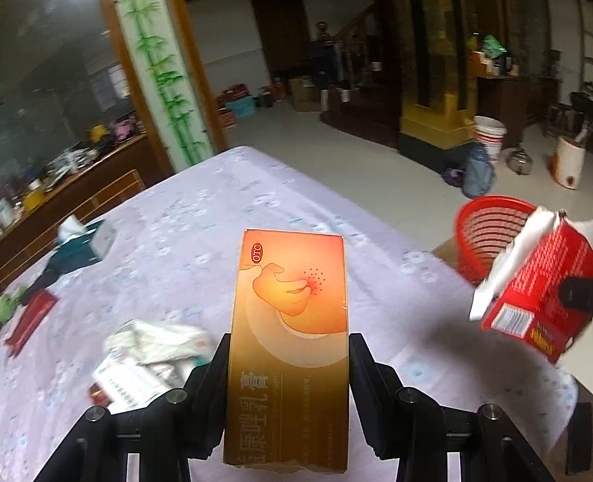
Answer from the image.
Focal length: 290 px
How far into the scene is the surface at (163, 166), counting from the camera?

around 1.070 m

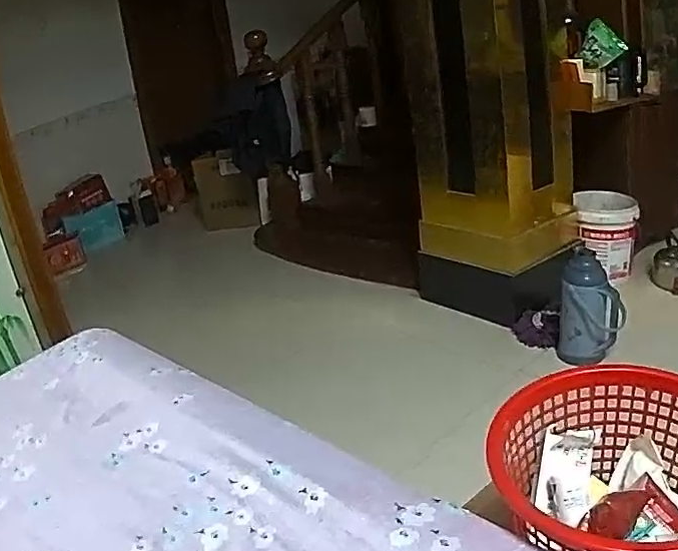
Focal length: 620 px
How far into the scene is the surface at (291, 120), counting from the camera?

around 3.556 m

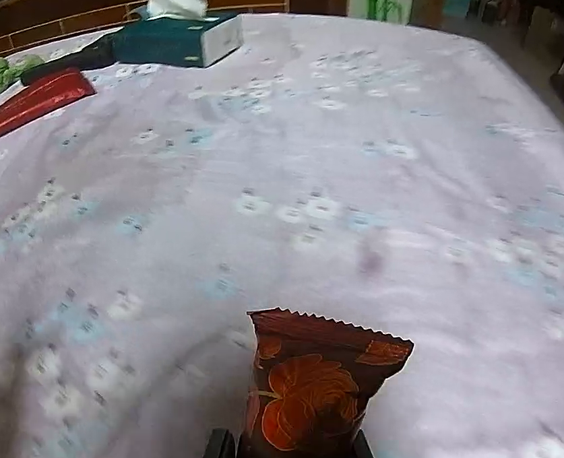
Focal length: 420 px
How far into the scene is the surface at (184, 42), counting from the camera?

around 0.457 m

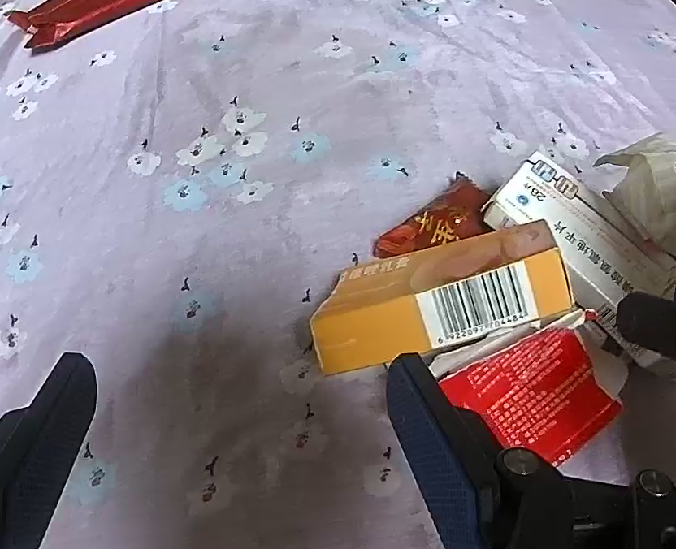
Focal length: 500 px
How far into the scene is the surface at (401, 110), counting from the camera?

around 0.315 m

